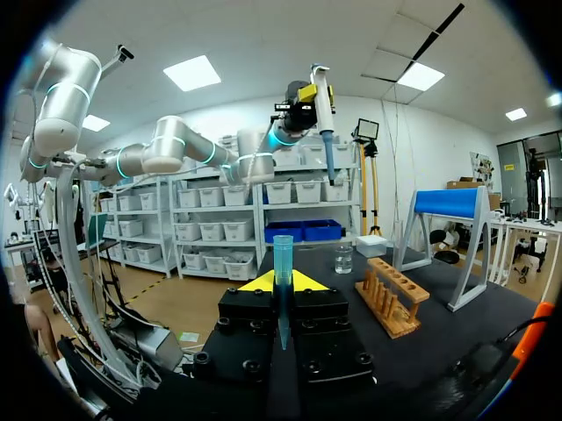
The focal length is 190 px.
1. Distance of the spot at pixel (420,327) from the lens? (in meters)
Around 0.227 m.
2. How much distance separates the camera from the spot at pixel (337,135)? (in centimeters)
Its depth is about 251.8 cm.
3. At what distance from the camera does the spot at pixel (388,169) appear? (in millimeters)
It's 2503 mm away.
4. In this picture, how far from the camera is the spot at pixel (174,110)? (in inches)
99.7 in from the camera.
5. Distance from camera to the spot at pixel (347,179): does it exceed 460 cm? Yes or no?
no
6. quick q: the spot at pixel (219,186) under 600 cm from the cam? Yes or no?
yes
